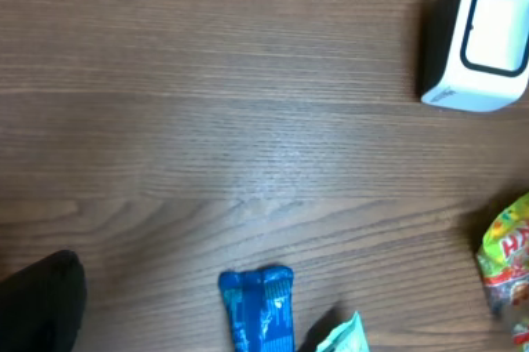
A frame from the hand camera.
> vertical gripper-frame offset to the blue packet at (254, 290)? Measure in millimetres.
down 216 millimetres
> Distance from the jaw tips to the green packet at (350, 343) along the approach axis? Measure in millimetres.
about 177 millimetres
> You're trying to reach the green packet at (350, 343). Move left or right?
right
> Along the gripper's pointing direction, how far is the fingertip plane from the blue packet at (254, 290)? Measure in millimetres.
about 197 millimetres
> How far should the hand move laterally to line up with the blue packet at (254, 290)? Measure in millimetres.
left 49 millimetres
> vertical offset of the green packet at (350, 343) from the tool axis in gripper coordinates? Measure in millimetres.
down 254 millimetres
